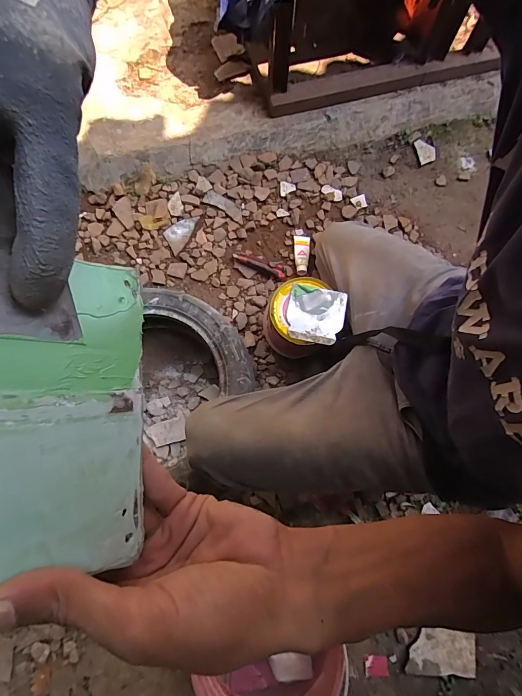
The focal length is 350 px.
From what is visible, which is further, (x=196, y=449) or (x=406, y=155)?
(x=406, y=155)

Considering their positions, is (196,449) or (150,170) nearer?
(196,449)

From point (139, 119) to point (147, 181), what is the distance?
0.181 m

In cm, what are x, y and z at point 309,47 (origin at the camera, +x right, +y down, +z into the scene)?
(14.4, -88.3, 101.9)

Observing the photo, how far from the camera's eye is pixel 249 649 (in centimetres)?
15.6

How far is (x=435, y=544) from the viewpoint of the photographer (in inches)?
10.08

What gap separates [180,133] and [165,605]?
1.086 metres

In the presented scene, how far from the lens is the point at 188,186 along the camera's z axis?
0.971 metres

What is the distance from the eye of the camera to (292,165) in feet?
3.262

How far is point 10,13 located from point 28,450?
0.556 feet

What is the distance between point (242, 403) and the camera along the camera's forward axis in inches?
23.15

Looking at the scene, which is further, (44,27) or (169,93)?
(169,93)

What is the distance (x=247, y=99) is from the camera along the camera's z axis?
3.231 ft

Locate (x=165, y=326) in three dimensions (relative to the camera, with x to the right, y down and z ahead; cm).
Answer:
(-23.7, -5.2, 86.4)

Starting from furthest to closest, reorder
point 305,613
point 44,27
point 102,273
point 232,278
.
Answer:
1. point 232,278
2. point 102,273
3. point 305,613
4. point 44,27

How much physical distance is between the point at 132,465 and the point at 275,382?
667mm

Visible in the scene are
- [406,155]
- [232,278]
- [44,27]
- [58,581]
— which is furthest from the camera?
[406,155]

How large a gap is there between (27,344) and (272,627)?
179mm

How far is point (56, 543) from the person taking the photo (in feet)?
0.538

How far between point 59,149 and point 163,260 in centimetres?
81.9

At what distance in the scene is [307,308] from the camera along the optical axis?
73.0 centimetres

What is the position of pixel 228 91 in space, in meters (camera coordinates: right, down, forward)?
(-0.094, -0.739, 0.998)

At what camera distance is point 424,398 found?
499 millimetres
